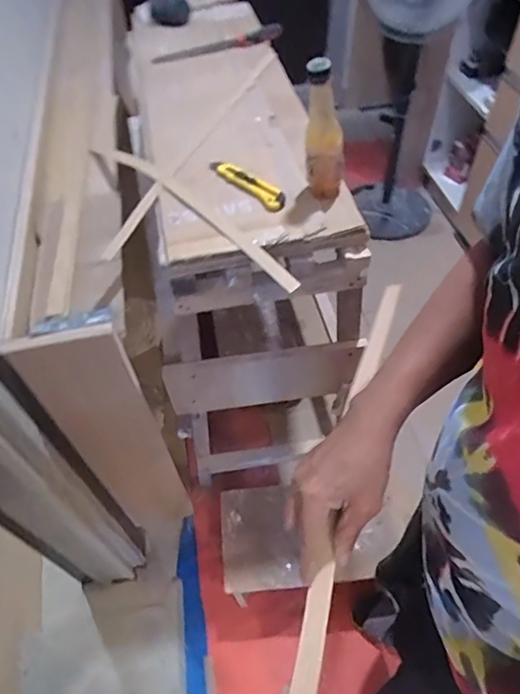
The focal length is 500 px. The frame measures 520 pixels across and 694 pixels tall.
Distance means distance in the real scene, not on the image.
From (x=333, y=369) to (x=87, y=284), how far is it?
49.9 centimetres

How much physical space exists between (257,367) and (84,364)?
0.340 meters

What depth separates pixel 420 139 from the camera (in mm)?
2131

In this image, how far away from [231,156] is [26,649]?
1254mm

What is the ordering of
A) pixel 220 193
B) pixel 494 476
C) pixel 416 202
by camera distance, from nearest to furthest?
pixel 494 476
pixel 220 193
pixel 416 202

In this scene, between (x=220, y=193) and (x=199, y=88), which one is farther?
(x=199, y=88)

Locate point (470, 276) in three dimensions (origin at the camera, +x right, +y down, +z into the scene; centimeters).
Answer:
(19.4, -6.5, 46.1)

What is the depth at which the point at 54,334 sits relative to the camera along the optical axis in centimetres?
71.6

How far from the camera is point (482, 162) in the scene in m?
1.672

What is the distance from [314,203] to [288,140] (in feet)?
0.771

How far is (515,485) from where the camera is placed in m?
0.276

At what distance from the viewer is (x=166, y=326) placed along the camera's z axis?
1.053 m

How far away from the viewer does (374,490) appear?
0.439 m

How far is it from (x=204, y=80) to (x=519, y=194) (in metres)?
0.899

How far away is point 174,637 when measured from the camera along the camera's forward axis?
1227 mm

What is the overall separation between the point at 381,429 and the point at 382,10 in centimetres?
152.9

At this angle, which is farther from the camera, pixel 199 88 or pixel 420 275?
pixel 420 275

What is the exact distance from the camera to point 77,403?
1.032m

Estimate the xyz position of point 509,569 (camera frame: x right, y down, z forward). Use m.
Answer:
(0.154, 0.137, 0.308)

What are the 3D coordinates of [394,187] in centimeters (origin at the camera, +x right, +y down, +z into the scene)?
(59.1, -69.9, 218.6)

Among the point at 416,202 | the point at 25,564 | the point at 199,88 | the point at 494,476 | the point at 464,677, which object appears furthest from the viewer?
the point at 416,202

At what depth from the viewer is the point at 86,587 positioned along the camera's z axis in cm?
120.2
